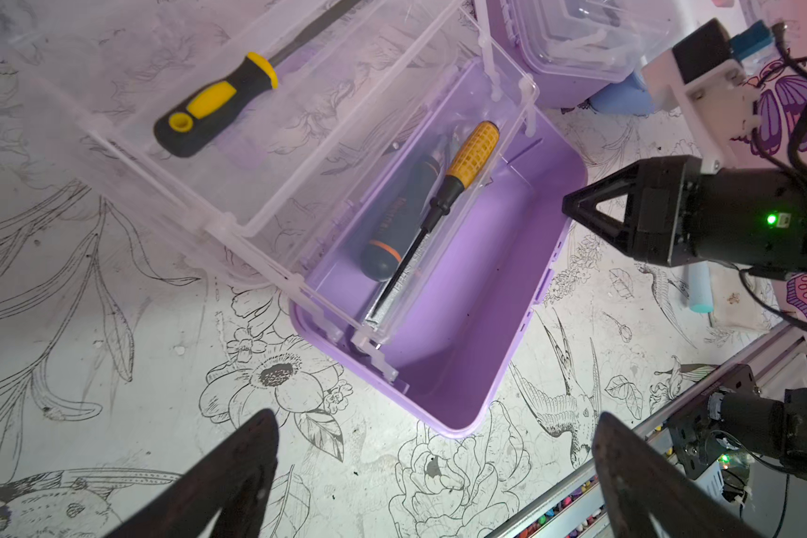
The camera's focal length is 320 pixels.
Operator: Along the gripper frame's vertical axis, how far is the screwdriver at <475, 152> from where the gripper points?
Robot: 3.8cm up.
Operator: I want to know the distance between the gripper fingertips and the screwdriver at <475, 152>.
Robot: ~20.7cm.
